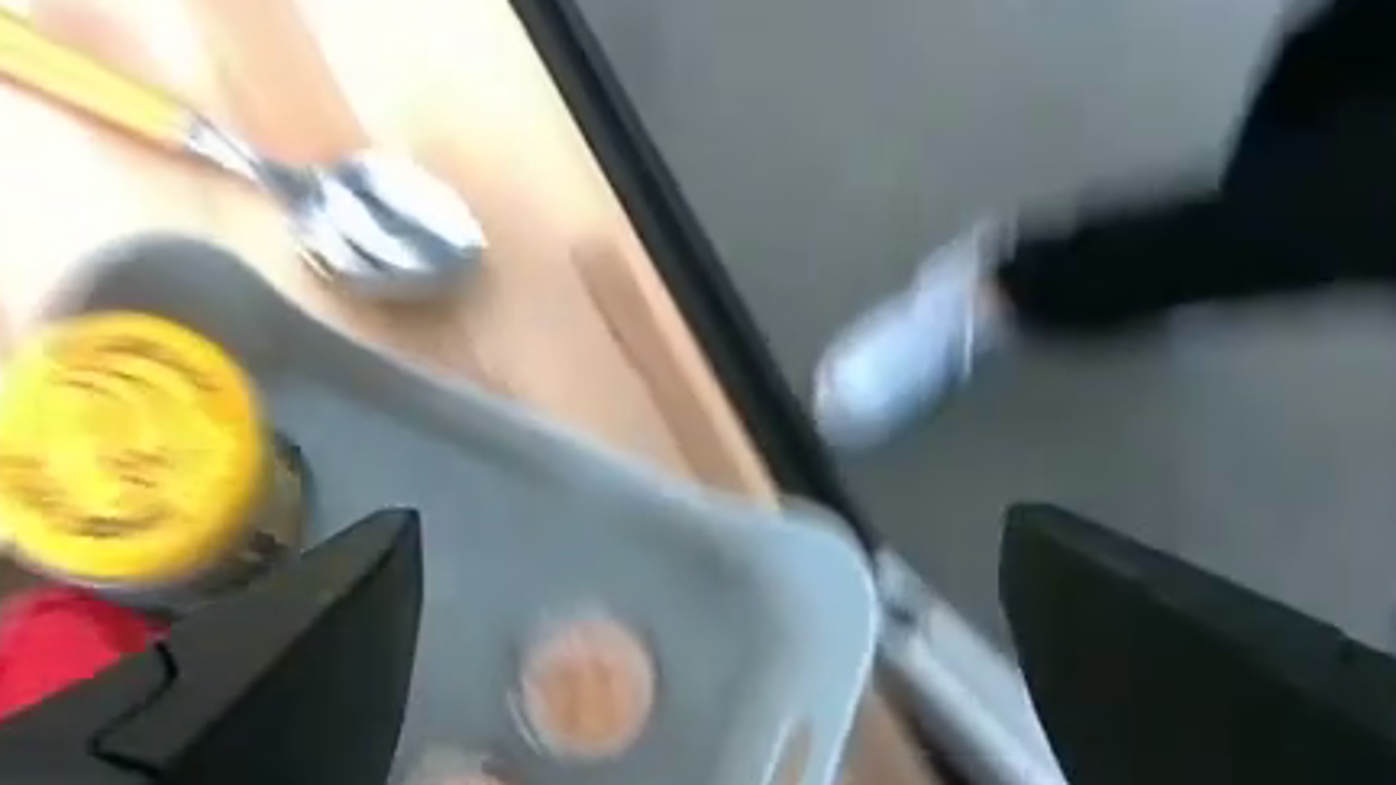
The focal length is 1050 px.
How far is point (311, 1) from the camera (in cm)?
33.7
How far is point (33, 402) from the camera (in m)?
0.184
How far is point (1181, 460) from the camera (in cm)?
126.2
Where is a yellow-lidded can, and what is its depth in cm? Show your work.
Location: (134, 479)
Endpoints: (138, 314), (138, 589)
Apparent size = 589 − 314 = 275 px
True size ≈ 5.0 cm
Distance from the camera = focal length × true size ÷ apparent size = 1050 × 5.0 ÷ 275 = 19.1 cm
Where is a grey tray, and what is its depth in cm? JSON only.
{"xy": [563, 531], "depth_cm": 30.4}
